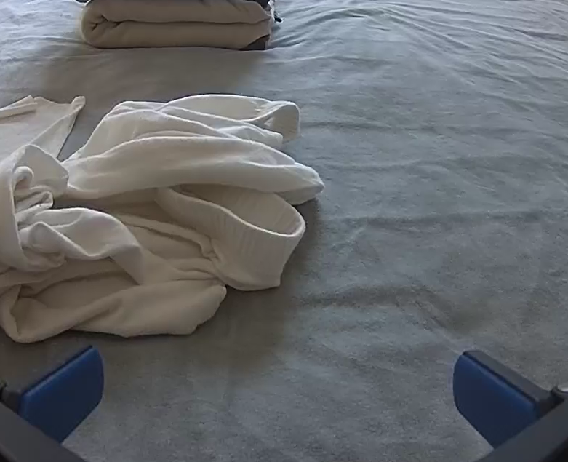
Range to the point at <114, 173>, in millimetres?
251

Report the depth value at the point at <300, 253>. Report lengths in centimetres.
27.9

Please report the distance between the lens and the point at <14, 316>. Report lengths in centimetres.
21.9

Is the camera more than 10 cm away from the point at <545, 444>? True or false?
False.

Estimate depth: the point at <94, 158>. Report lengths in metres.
0.258

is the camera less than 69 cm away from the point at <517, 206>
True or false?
True.

